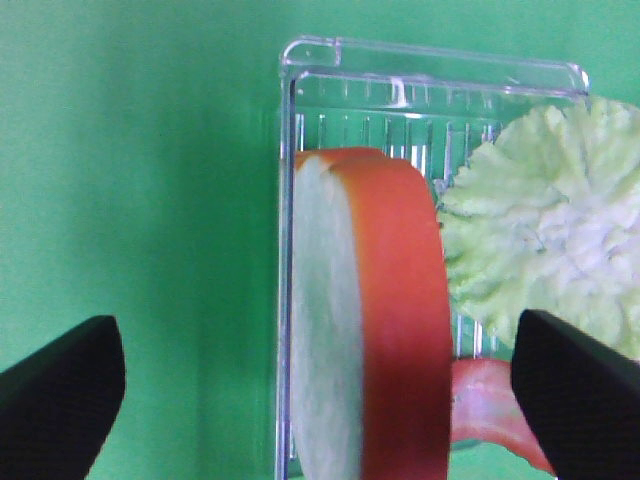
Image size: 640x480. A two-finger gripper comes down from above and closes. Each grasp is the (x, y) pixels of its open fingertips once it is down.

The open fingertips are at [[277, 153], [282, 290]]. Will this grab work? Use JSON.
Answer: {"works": false, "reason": "misses"}

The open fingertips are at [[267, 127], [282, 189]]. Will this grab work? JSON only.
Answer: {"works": false, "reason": "finger_hits_object"}

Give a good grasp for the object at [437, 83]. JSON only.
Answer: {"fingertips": [[304, 17], [331, 134]]}

